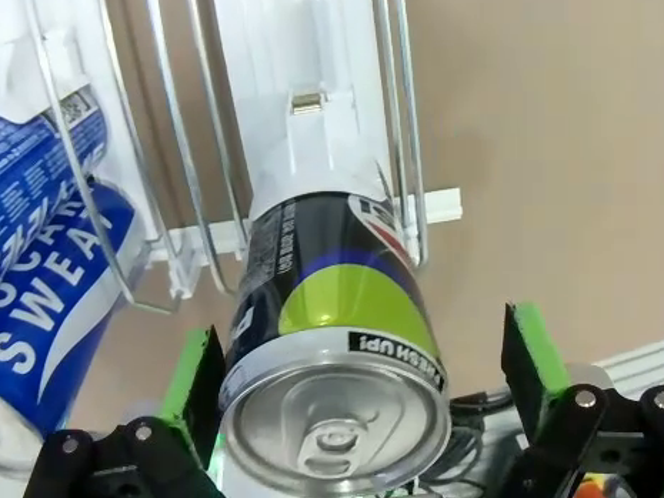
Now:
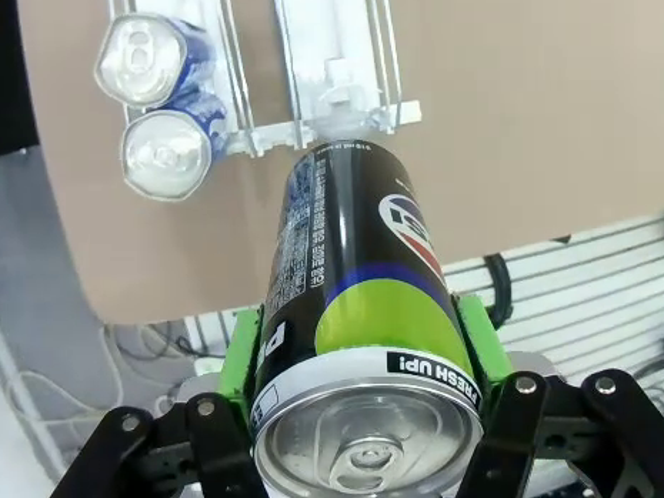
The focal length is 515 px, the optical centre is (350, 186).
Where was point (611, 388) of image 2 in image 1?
on the gripper
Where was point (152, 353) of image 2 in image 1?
hidden
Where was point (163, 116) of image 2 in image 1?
out of view
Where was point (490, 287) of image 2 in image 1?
hidden
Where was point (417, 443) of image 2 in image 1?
moved
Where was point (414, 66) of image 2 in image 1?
[458, 129]
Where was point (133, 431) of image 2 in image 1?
on the gripper
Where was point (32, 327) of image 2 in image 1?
hidden
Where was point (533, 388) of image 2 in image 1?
on the gripper
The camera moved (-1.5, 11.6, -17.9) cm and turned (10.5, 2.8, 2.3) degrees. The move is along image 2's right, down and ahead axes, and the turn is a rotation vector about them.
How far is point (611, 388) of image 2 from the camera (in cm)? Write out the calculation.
Match in image 1: it moves with the camera, so can't triangulate
Depth by eye ≈ 9.6 cm
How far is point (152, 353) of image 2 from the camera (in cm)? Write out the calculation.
Match in image 1: hidden, so can't triangulate
Depth by eye ≈ 144.6 cm
